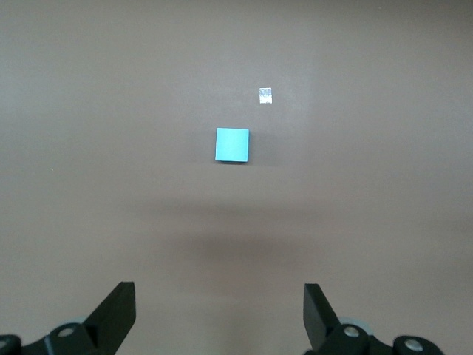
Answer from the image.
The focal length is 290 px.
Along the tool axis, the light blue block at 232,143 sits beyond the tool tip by 391mm.
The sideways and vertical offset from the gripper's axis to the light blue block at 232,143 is 3mm left and 98mm up.
